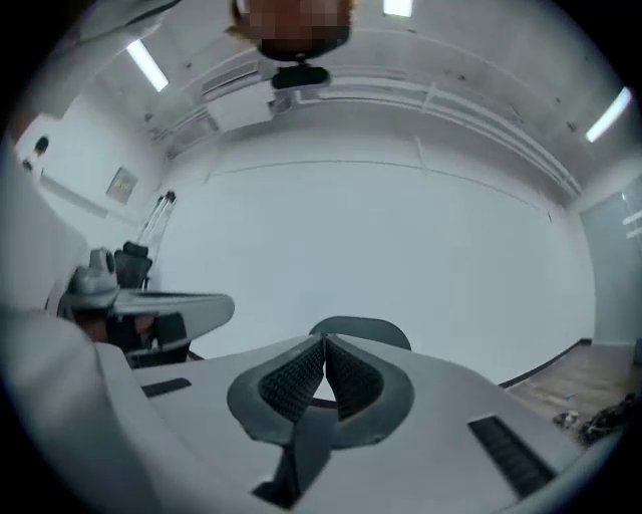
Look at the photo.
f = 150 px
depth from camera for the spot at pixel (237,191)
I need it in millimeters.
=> about 1418mm
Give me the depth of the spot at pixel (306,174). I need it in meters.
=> about 1.333m
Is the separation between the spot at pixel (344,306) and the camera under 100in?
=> yes
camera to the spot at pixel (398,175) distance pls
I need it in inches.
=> about 47.5in
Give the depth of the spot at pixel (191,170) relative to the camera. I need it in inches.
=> about 67.5in
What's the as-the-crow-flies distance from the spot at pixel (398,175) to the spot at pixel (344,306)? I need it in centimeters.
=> about 123.5cm
